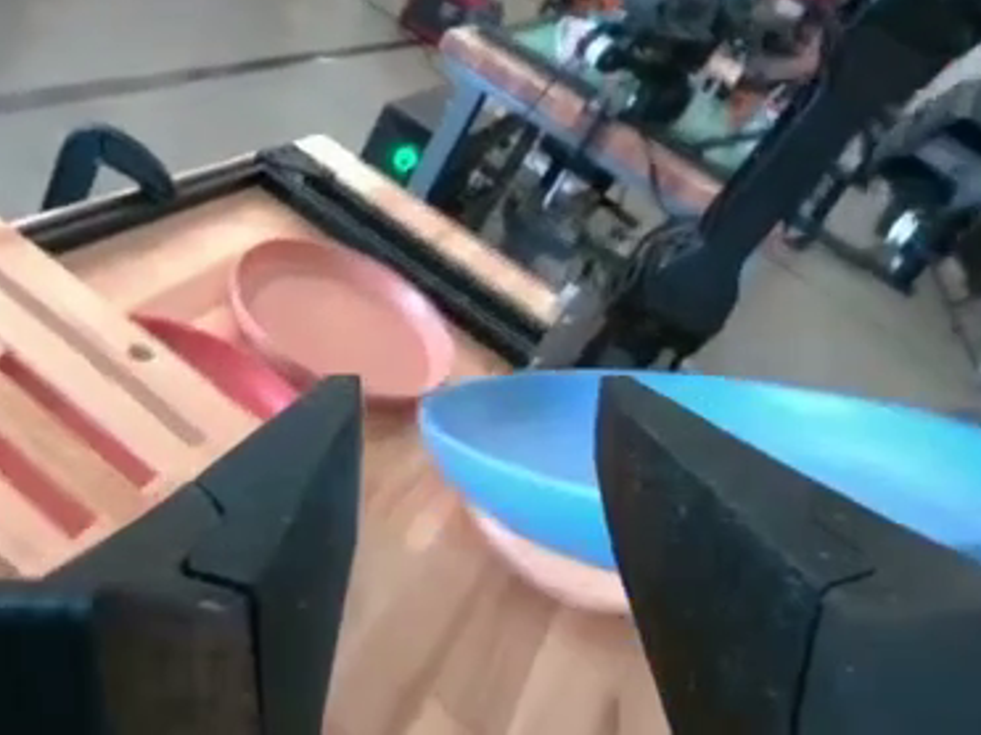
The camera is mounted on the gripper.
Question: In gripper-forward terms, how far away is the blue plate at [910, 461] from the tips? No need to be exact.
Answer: Still 17cm.

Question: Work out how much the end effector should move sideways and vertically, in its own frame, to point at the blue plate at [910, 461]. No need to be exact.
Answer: It's 17cm right and 11cm down in the gripper's frame.

